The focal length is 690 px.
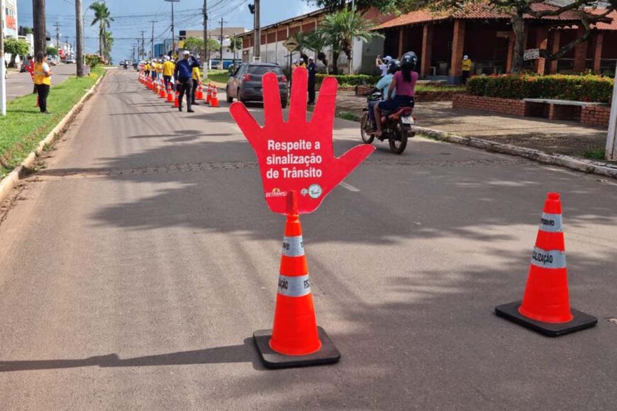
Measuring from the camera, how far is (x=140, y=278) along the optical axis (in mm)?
5258

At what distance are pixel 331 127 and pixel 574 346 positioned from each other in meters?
1.96

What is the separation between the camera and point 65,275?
5344 mm

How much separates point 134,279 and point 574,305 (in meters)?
3.21

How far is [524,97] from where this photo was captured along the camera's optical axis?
69.1ft

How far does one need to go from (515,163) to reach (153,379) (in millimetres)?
9456

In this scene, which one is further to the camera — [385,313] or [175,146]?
[175,146]

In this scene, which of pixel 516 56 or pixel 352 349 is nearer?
pixel 352 349

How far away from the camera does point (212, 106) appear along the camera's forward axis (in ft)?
79.7

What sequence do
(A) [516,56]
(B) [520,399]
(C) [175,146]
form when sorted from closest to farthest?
(B) [520,399], (C) [175,146], (A) [516,56]

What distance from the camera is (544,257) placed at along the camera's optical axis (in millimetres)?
4453

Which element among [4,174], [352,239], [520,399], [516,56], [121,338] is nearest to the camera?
[520,399]

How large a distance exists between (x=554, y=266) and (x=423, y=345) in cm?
107

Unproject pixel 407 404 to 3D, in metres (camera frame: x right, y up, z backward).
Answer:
(0.48, -0.97, -3.35)

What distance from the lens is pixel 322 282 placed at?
5.21m

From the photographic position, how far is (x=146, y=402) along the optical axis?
3.36m

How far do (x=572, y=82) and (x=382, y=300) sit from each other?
56.0ft

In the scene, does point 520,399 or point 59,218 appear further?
point 59,218

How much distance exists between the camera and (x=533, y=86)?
2089 centimetres

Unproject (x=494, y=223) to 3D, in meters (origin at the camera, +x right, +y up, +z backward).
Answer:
(1.95, -0.19, -7.21)

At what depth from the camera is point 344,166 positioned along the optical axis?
4.29 m

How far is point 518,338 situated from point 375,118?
8.89 meters

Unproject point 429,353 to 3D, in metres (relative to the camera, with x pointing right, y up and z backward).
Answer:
(0.69, -0.85, -3.93)
